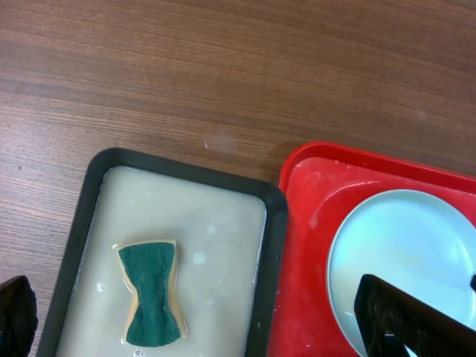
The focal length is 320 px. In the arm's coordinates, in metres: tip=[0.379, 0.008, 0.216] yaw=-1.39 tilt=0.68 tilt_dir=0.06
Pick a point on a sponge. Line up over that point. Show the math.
Sponge: pixel (157, 326)
Spot straight below the gripper: (171, 263)
Error right in the image ≈ -0.012 m
Error up in the image ≈ -0.053 m
Image right, in the arm's axes = (cos(yaw), sin(yaw)) = (cos(-1.39), sin(-1.39)) = (0.180, -0.984)
Image up, in the arm's axes = (-sin(yaw), cos(yaw)) = (0.984, 0.180)
Move = error right * image right + error up * image up = -0.012 * (0.180, -0.984) + (-0.053) * (0.984, 0.180) = (-0.054, 0.002) m
New position = tip + move = (0.379, 0.008) + (-0.054, 0.002) = (0.325, 0.010) m
Length of the move = sqrt((-0.054)^2 + 0.002^2) = 0.054 m
Already lined up (within 0.02 m)? 0.054 >= 0.02, so no
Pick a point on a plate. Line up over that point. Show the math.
Plate: pixel (408, 241)
Spot straight below the gripper: (171, 263)
Error right in the image ≈ 0.253 m
Error up in the image ≈ 0.025 m
Image right, in the arm's axes = (cos(yaw), sin(yaw)) = (cos(-1.39), sin(-1.39)) = (0.180, -0.984)
Image up, in the arm's axes = (-sin(yaw), cos(yaw)) = (0.984, 0.180)
Move = error right * image right + error up * image up = 0.253 * (0.180, -0.984) + 0.025 * (0.984, 0.180) = (0.070, -0.244) m
New position = tip + move = (0.379, 0.008) + (0.070, -0.244) = (0.449, -0.236) m
Length of the move = sqrt(0.070^2 + (-0.244)^2) = 0.254 m
Already lined up (within 0.02 m)? 0.254 >= 0.02, so no
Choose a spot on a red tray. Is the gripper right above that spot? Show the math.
Red tray: pixel (332, 174)
Spot straight below the gripper: (171, 263)
Error right in the image ≈ 0.172 m
Error up in the image ≈ 0.097 m
Image right, in the arm's axes = (cos(yaw), sin(yaw)) = (cos(-1.39), sin(-1.39)) = (0.180, -0.984)
Image up, in the arm's axes = (-sin(yaw), cos(yaw)) = (0.984, 0.180)
Move = error right * image right + error up * image up = 0.172 * (0.180, -0.984) + 0.097 * (0.984, 0.180) = (0.126, -0.152) m
New position = tip + move = (0.379, 0.008) + (0.126, -0.152) = (0.505, -0.144) m
Length of the move = sqrt(0.126^2 + (-0.152)^2) = 0.197 m
Lined up (within 0.02 m)? 0.197 >= 0.02, so no
